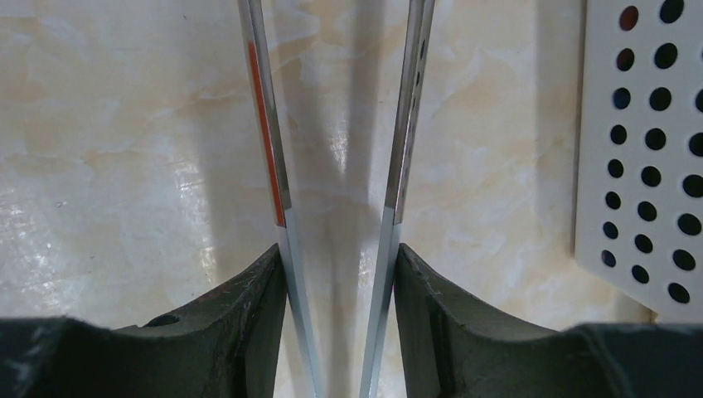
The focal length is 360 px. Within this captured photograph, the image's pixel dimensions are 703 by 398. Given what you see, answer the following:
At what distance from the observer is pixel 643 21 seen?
0.130 meters

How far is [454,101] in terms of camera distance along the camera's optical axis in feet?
0.505

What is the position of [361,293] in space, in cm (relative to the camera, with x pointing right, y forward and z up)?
(0.4, 16.9, -4.4)

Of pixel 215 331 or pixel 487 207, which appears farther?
pixel 487 207

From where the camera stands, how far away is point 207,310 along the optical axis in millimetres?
79

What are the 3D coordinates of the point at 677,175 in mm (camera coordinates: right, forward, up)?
(119, 130, 10)

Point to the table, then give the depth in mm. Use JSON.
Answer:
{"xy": [338, 253], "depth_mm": 160}

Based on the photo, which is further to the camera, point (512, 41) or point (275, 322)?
point (512, 41)

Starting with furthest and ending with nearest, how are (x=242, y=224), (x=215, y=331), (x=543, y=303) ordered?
(x=543, y=303) > (x=242, y=224) > (x=215, y=331)

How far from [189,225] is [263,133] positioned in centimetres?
4.6

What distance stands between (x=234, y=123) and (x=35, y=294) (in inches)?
3.90

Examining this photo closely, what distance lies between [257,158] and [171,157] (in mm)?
31

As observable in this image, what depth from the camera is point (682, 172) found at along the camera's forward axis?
0.419 feet

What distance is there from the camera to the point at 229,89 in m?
0.131

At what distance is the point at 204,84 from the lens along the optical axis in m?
0.128

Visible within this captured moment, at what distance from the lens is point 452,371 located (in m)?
0.066

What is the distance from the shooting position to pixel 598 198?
0.167 meters

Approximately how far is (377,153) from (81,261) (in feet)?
0.402
